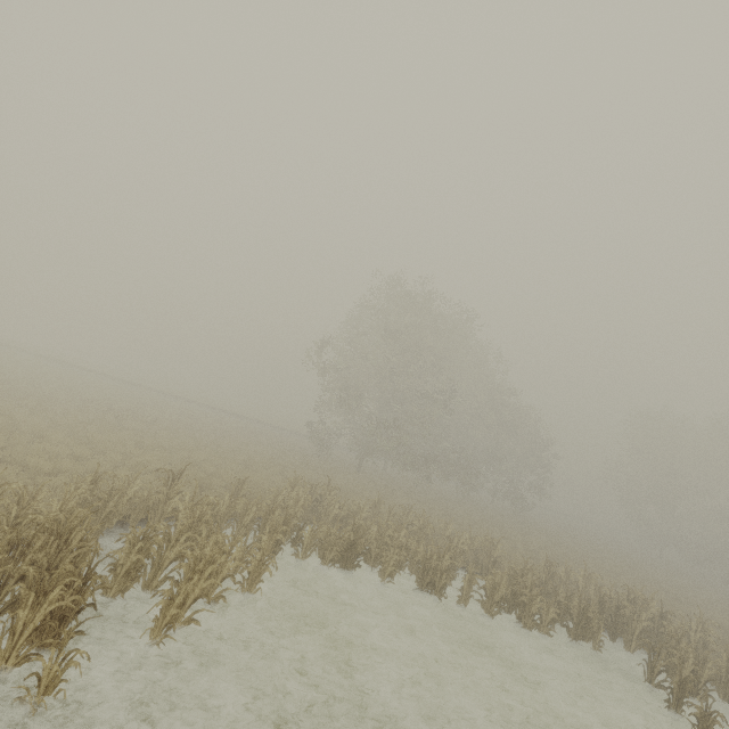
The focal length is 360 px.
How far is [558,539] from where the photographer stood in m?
31.8

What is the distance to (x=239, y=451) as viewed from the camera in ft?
76.0

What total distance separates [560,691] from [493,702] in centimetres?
288

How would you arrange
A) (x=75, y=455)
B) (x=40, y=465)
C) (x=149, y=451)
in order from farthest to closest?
1. (x=149, y=451)
2. (x=75, y=455)
3. (x=40, y=465)

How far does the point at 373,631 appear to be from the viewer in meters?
10.2

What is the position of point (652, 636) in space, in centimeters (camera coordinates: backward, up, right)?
(-1407, -1049, 1110)

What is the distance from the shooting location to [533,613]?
490 inches

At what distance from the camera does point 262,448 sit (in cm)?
2831

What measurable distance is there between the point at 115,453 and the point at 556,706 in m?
16.5

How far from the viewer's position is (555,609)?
41.2ft

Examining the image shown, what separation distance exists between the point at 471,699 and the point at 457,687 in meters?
0.39

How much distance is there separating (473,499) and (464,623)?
27.6 m

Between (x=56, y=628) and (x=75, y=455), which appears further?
(x=75, y=455)

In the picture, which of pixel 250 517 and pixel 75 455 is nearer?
pixel 250 517

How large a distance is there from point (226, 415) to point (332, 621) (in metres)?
33.8

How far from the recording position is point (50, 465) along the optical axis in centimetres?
1103

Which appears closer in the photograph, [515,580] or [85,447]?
[515,580]

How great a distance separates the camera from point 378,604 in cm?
1170

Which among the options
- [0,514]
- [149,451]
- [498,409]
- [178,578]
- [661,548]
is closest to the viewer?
[0,514]

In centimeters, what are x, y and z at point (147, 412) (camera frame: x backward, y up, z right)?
(-2598, -345, -1547)

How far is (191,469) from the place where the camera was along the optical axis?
1520 centimetres
